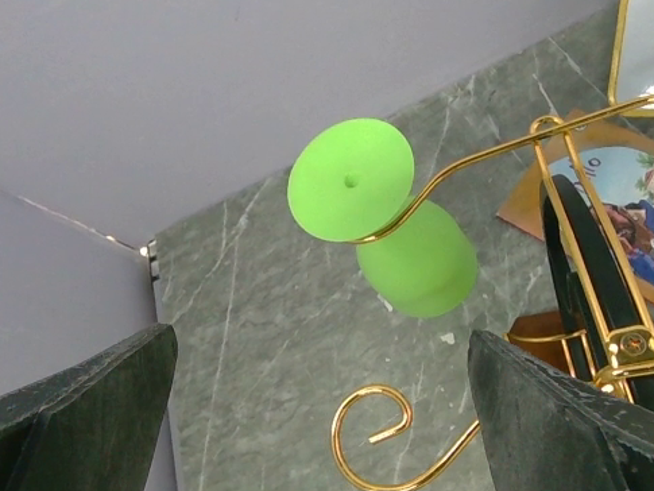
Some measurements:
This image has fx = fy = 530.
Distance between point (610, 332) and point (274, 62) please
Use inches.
Somewhere around 16.5 in.
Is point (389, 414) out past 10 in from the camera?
Yes.
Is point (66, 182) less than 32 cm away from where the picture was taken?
No.
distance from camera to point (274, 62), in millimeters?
It's roughly 520 mm from the lens.
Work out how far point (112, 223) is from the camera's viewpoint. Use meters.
Roughly 0.666 m from the viewpoint.
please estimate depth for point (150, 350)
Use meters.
The camera is 0.129 m from point (150, 350).
